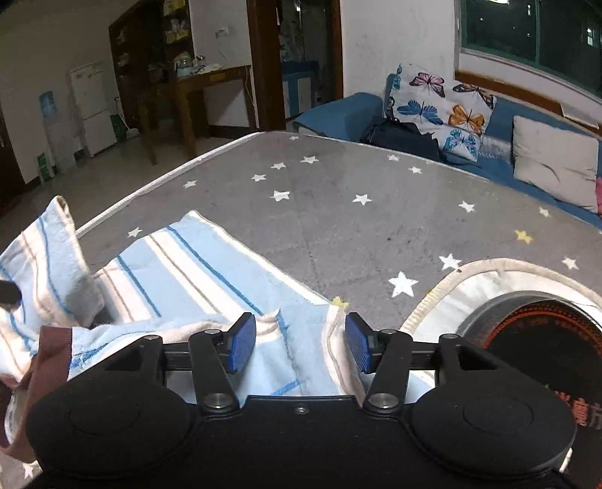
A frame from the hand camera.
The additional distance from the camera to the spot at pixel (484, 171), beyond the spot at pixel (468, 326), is 0.956 m.
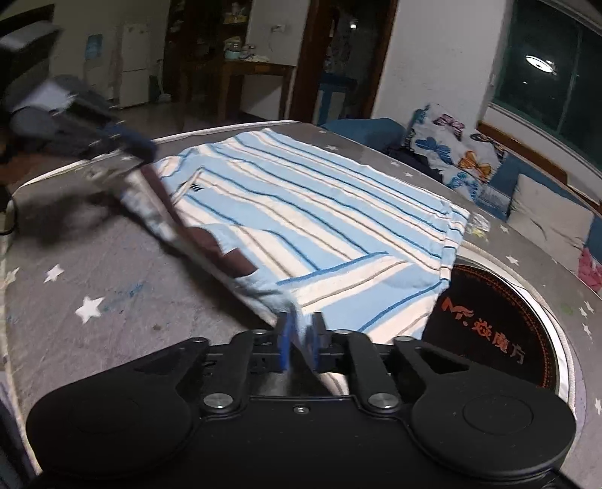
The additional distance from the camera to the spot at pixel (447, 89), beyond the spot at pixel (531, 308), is 1.266 m.
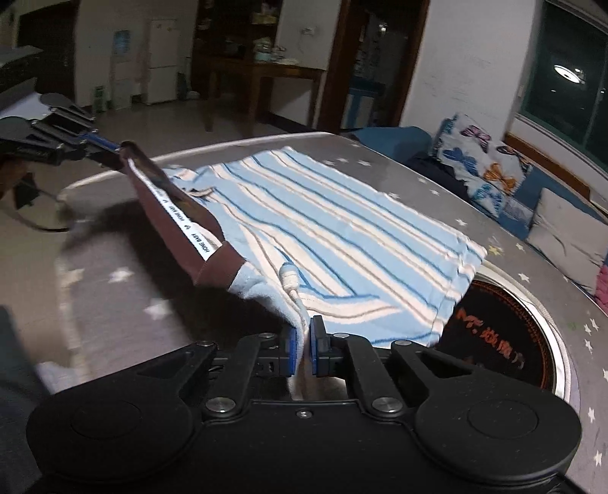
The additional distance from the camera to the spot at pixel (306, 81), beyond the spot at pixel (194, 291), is 2.093 m.
